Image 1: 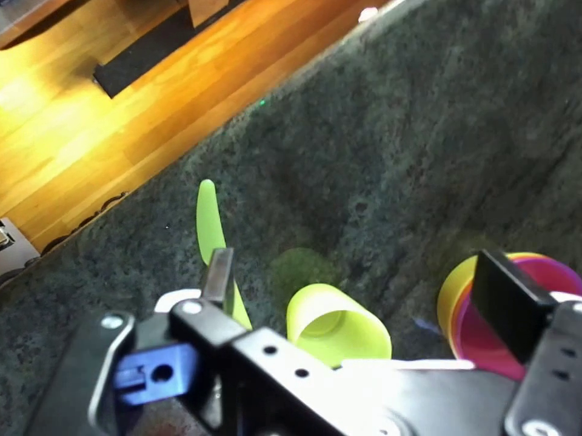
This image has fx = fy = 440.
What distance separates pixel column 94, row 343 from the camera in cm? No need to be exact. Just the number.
10
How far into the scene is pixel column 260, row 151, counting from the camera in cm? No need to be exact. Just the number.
37
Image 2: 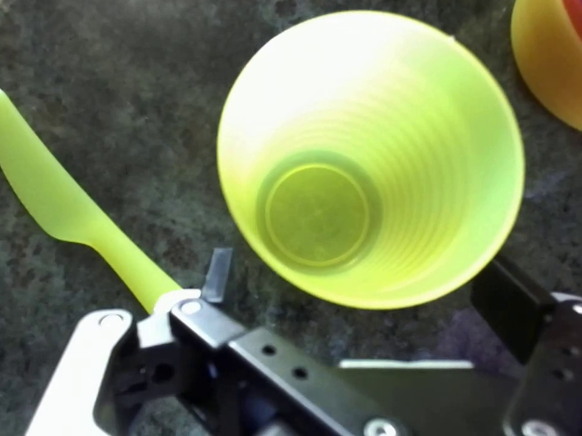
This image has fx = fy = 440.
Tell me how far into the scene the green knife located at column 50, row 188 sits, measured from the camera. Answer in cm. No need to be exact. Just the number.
18
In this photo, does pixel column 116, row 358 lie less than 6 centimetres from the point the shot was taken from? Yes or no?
No.
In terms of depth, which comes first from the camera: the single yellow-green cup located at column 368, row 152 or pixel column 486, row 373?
pixel column 486, row 373
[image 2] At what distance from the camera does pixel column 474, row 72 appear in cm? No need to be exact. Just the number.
11
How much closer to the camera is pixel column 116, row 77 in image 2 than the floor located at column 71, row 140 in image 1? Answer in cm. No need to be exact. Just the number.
100
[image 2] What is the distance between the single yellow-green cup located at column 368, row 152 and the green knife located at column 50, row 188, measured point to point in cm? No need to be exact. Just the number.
13
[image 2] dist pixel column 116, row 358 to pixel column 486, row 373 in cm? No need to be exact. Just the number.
8
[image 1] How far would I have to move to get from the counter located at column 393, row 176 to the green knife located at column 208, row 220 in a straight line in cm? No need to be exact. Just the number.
17
